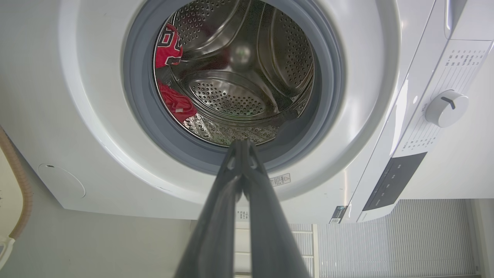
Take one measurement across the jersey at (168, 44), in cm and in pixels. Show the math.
True size: about 8.1 cm
Edges: (167, 64), (171, 24)
Size in the image = sqrt((171 - 167)^2 + (64 - 24)^2) = 40 px
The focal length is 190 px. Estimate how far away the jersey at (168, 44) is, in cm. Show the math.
Depth = focal length * true size / size in the image = 190 * 8.1 / 40 = 38.5 cm
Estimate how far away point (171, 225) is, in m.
1.175
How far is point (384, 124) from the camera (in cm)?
30.0
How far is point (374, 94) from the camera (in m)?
0.288
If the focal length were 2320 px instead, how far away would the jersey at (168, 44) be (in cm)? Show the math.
Depth = focal length * true size / size in the image = 2320 * 8.1 / 40 = 469.8 cm
